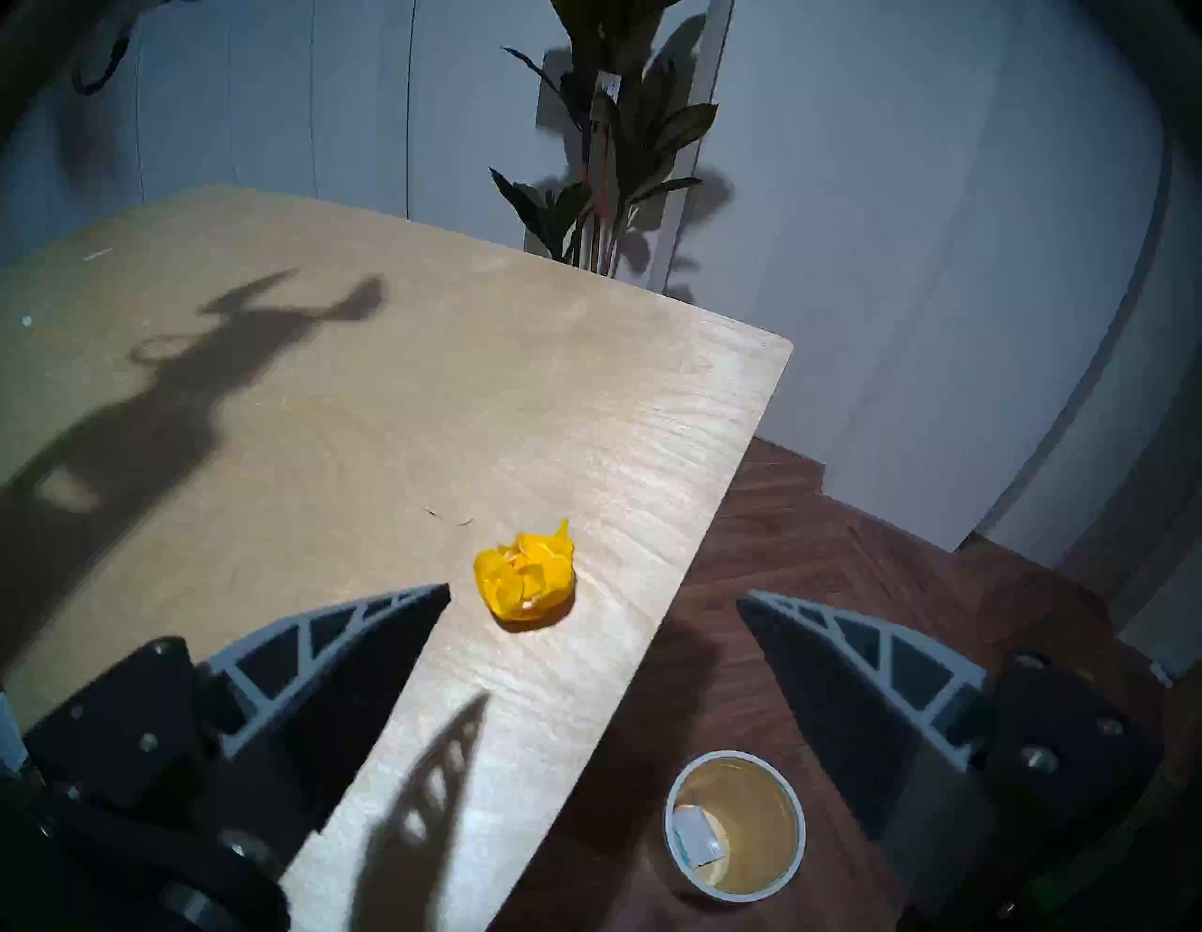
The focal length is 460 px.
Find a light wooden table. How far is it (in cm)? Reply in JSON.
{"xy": [389, 423], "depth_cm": 26.4}
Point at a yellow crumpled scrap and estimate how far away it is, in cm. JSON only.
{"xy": [527, 579], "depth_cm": 17.0}
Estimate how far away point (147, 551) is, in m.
0.169
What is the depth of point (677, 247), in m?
1.554
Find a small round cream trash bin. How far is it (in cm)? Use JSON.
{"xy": [762, 800], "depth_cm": 62.9}
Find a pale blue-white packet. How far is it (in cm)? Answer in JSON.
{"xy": [697, 842], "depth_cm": 67.9}
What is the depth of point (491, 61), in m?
1.476
